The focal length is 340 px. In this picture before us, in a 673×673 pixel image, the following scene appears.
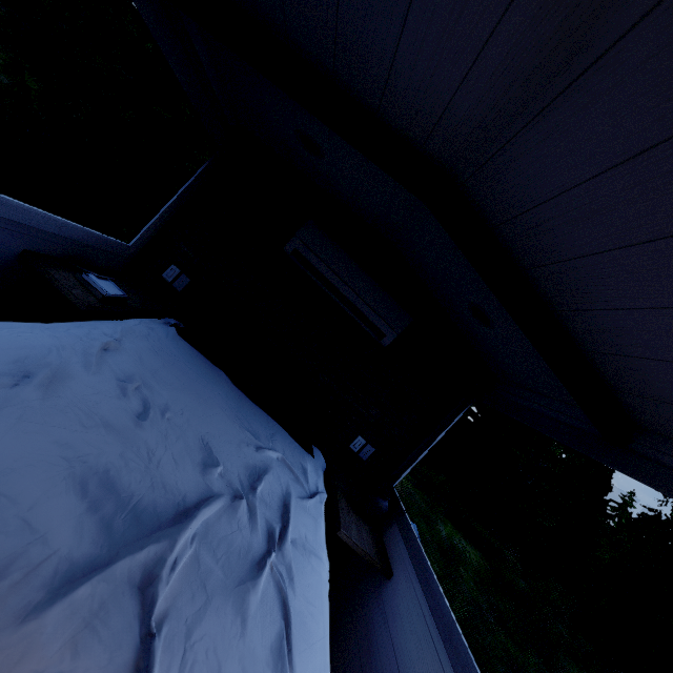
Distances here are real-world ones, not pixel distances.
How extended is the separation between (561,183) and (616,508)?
9877cm

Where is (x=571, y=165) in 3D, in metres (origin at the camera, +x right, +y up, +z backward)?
(0.64, 0.47, -0.92)

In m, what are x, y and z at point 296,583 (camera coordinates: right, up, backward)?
(-0.15, -0.90, -1.23)

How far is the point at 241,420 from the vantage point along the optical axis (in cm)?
203

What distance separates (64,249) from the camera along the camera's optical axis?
204 cm

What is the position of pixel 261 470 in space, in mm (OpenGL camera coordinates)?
(-382, -681, -1710)

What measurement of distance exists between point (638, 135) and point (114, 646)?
1.55 meters

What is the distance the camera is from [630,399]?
1.41m

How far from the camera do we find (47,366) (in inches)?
44.6

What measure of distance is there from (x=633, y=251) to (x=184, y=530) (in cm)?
151

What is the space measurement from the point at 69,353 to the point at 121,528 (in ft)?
2.48

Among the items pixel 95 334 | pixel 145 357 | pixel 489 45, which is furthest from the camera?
pixel 145 357

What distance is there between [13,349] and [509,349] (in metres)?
2.35

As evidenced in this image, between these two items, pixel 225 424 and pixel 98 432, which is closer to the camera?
pixel 98 432

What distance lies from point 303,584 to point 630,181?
5.31 feet

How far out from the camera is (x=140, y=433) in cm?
123

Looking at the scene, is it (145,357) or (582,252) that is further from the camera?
(145,357)

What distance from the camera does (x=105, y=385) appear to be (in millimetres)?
1309

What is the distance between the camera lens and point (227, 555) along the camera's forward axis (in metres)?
1.09

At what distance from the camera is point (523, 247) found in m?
1.32

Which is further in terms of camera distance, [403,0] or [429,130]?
[429,130]

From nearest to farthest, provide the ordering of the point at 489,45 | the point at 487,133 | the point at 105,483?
the point at 489,45 → the point at 105,483 → the point at 487,133

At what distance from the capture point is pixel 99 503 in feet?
2.93
